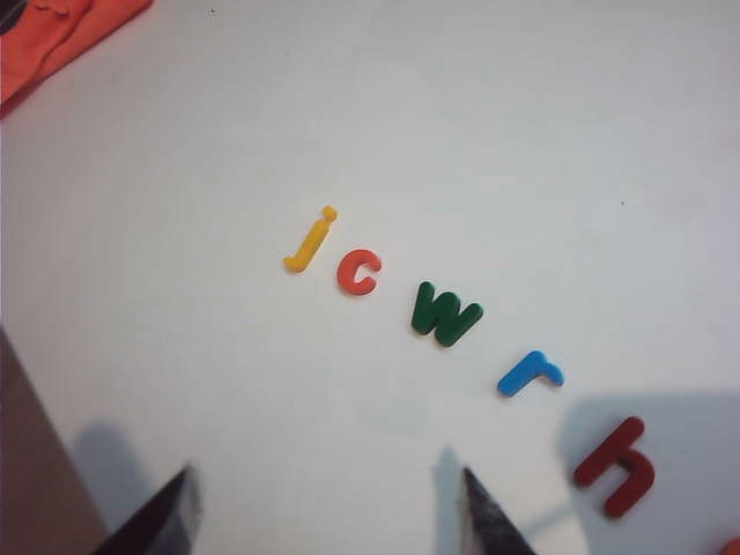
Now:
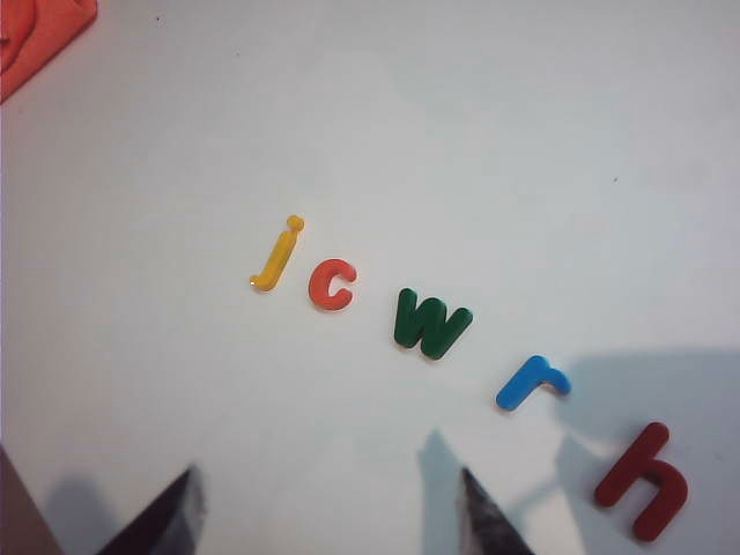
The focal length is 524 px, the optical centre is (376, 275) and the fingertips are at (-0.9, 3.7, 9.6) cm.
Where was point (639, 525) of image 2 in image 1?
[610, 504]
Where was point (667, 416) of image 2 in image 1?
[644, 413]
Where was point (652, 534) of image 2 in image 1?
[620, 513]
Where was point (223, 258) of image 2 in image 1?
[260, 239]
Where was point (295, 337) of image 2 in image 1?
[321, 316]
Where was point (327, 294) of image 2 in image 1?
[353, 280]
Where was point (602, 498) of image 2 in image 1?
[581, 479]
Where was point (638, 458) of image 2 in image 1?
[615, 447]
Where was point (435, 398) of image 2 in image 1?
[443, 382]
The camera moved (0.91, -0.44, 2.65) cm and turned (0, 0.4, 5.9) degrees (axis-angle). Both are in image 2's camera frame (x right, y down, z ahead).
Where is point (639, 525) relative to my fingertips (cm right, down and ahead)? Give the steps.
In image 1: (610, 504)
Lens distortion: small
Corrected for the turn = (610, 504) rotated by (0, -0.4, -5.9) degrees = (628, 478)
Shift in y = 478 - 525 = -47 px
Pixels from centre = 478 - 275 = 203 px
Depth = (focal length × move down - pixels from centre × move ahead) / shift = (524 × (-0.44) - 203 × 2.65) / (-47) = (-230.56 - 537.95) / (-47) = -768.51 / (-47) = 16.4 cm
Right of the camera = (x - centre x) × depth / focal length = (639 - 376) × 16.4 / 524 = 8.2 cm
Down from the camera = (y - centre y) × depth / focal length = (525 - 275) × 16.4 / 524 = 7.8 cm
Offset = (right, down, depth) - fingertips = (8.2, 7.8, 16.4) - (-0.9, 3.7, 9.6) = (9.1, 4.1, 6.8) cm
Between the fingers? no
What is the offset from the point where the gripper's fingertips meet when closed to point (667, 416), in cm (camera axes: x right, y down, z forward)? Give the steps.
In image 1: (644, 413)
Lens distortion: small
Corrected for the turn = (644, 413) rotated by (0, -0.4, -5.9) degrees = (652, 385)
Shift in y = 385 - 416 = -31 px
Pixels from centre = 385 - 275 = 110 px
Depth = (focal length × move down - pixels from centre × move ahead) / shift = (524 × (-0.44) - 110 × 2.65) / (-31) = (-230.56 - 291.5) / (-31) = -522.06 / (-31) = 16.8 cm
Right of the camera = (x - centre x) × depth / focal length = (667 - 376) × 16.8 / 524 = 9.3 cm
Down from the camera = (y - centre y) × depth / focal length = (416 - 275) × 16.8 / 524 = 4.5 cm
Offset = (right, down, depth) - fingertips = (9.3, 4.5, 16.8) - (-0.9, 3.7, 9.6) = (10.2, 0.8, 7.2) cm
Between the fingers? no
